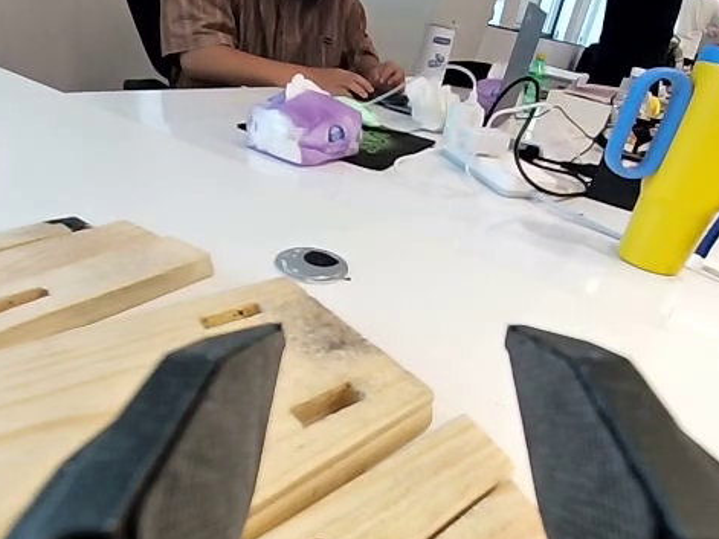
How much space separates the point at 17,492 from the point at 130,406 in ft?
0.434

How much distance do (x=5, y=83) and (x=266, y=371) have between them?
0.847 metres

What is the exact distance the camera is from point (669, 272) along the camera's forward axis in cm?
47.5

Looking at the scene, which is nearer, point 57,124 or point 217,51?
point 57,124

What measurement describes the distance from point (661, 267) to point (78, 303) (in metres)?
0.515

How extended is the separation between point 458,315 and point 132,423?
11.92 inches

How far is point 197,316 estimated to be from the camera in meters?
0.256

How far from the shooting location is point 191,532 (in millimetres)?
63

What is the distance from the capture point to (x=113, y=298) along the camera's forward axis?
276mm

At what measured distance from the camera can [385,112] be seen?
103.6 centimetres

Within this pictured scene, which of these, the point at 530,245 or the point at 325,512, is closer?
the point at 325,512

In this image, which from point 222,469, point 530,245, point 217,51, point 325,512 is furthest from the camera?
point 217,51

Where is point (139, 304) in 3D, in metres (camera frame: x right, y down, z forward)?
(-0.135, 0.022, 0.291)

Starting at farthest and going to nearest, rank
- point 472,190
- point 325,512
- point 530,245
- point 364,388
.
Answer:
point 472,190 → point 530,245 → point 364,388 → point 325,512

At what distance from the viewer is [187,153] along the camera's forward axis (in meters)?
0.584

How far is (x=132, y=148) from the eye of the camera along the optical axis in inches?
22.16

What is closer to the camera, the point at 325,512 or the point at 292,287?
the point at 325,512

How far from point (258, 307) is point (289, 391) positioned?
0.243ft

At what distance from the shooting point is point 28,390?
0.636 feet

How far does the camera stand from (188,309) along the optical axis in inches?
10.30

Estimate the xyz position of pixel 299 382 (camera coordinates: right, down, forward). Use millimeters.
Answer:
(-29, 54, 220)

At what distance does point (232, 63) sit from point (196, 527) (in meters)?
1.100

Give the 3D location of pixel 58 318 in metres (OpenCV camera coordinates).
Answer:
(-0.158, 0.026, 0.251)
